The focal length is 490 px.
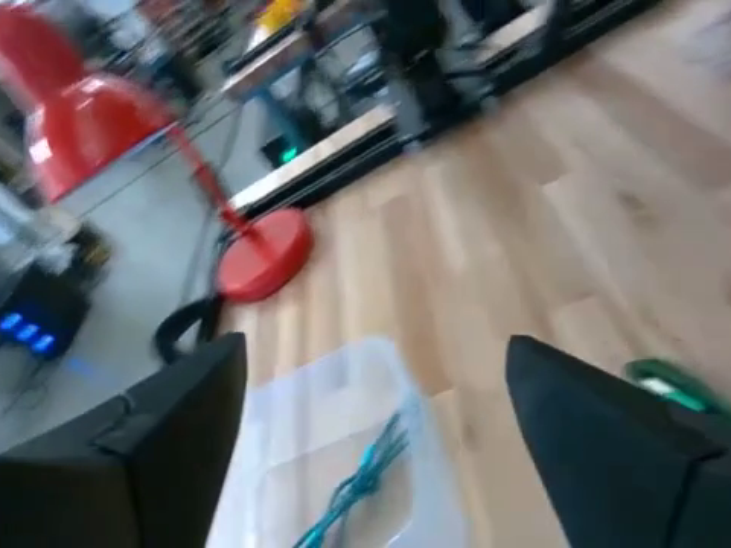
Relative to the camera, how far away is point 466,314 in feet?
1.401

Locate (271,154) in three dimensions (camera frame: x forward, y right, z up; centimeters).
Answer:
(219.5, -42.2, 53.5)

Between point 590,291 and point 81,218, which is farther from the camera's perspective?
point 81,218

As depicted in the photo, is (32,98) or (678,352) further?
(32,98)

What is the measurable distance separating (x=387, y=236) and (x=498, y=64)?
0.933 feet

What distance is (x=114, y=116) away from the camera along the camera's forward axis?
14.38 inches

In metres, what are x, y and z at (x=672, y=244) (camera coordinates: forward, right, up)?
(0.366, 0.222, 0.022)

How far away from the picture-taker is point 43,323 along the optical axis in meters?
3.445

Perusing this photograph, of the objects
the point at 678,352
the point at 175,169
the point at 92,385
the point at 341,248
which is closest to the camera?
the point at 678,352

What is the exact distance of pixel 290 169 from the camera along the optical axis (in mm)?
841

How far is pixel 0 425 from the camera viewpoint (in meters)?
3.248

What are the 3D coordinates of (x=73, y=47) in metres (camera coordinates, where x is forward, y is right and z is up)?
(0.377, -0.231, 0.179)

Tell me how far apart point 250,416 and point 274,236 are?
25.9cm

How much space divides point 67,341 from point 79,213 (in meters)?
2.218

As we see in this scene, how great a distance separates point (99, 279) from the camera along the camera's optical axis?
4.226m

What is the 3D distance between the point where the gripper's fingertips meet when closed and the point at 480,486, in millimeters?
253

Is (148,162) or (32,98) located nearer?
(32,98)

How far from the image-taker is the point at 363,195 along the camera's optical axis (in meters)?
0.660

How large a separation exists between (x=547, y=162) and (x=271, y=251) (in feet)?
1.121

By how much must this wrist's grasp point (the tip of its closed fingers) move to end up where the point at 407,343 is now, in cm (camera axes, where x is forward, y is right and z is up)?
(33.1, 3.1, -4.2)

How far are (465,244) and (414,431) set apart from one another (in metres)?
0.197

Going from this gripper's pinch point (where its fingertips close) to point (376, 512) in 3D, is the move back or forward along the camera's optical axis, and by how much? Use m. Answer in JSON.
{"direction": "forward", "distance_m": 0.235}

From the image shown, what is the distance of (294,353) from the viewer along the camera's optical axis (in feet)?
1.698

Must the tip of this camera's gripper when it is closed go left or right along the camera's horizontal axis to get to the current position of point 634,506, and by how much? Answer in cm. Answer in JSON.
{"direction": "right", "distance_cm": 3.2}

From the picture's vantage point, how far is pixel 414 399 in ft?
1.294

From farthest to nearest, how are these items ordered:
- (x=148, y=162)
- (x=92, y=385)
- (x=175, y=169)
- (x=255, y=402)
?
(x=148, y=162), (x=175, y=169), (x=92, y=385), (x=255, y=402)

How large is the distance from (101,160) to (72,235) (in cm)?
486.4
